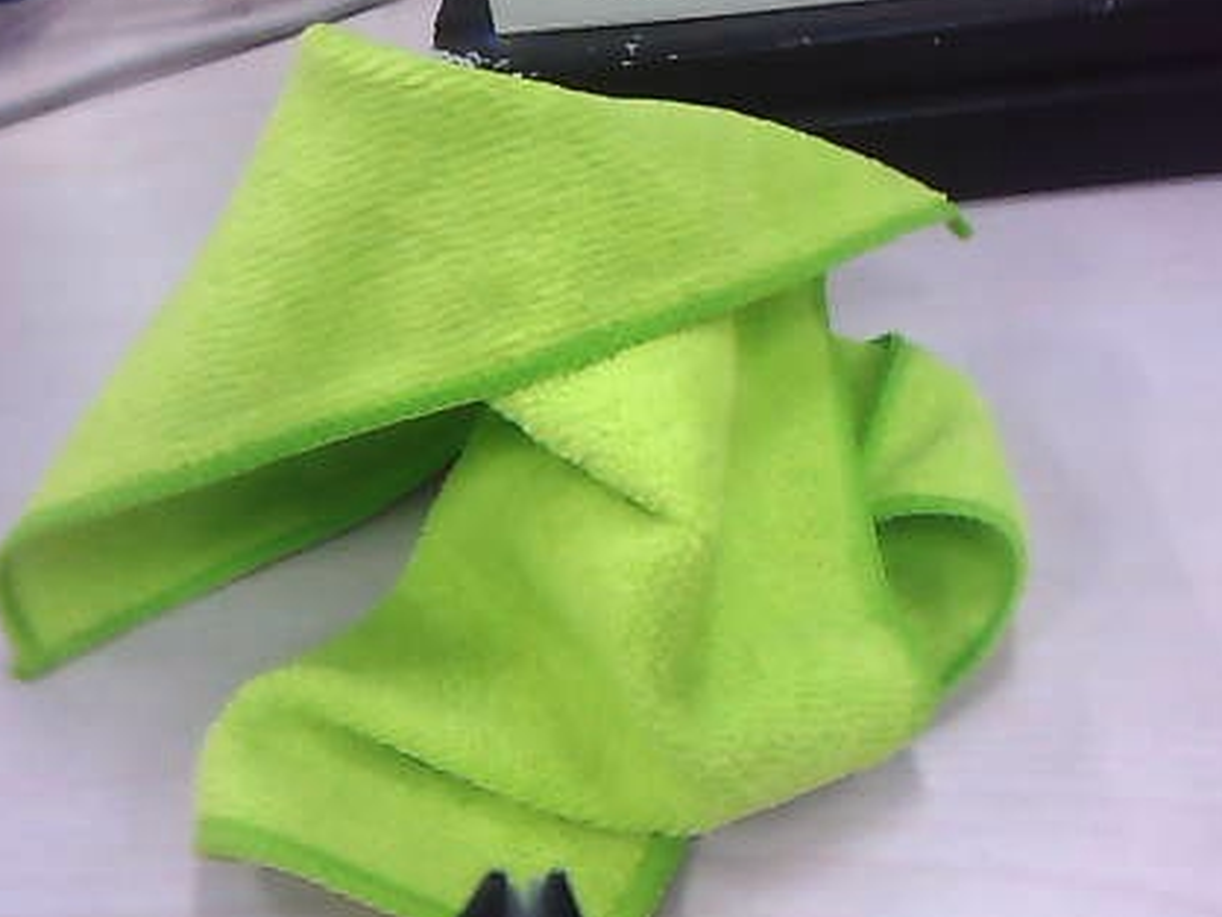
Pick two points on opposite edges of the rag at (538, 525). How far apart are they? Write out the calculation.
Real size ≈ 16.1 cm
Edge pixels: (322, 883), (781, 126)
Size in pixels = √((781 − 322)² + (883 − 126)²) = 885 px
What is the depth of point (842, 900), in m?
0.212
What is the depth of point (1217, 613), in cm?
24.7
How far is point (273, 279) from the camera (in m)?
0.218
